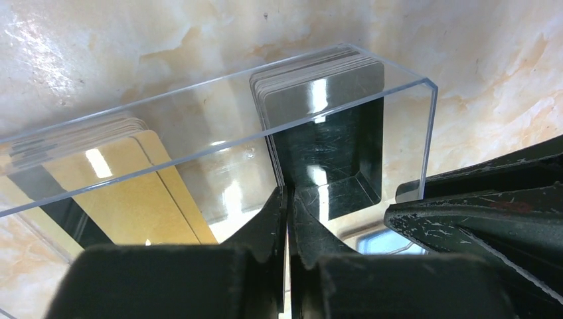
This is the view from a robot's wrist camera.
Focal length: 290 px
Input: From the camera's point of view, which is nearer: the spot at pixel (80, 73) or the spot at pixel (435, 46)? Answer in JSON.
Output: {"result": "spot at pixel (80, 73)"}
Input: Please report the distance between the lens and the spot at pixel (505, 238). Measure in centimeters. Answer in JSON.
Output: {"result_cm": 10.4}
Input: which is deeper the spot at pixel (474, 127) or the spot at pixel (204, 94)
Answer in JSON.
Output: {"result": "spot at pixel (474, 127)"}
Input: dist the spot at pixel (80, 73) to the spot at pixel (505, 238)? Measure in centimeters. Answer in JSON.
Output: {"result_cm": 18.2}
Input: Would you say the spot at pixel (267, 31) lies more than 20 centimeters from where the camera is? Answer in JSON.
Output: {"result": false}
